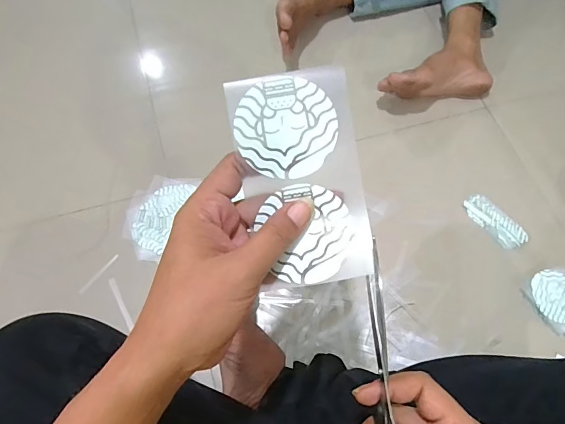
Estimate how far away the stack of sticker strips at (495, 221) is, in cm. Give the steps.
Edges: (467, 198), (521, 245)
True size ≈ 11.9 cm
Size in the image = √((521 − 467)² + (245 − 198)²) = 72 px
Focal length ≈ 390 px
Depth = focal length × true size / size in the image = 390 × 11.9 / 72 = 64.5 cm
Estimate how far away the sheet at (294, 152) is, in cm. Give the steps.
Edges: (282, 73), (318, 284)
True size ≈ 14.5 cm
Size in the image = √((318 − 282)² + (284 − 73)²) = 214 px
Depth = focal length × true size / size in the image = 390 × 14.5 / 214 = 26.4 cm
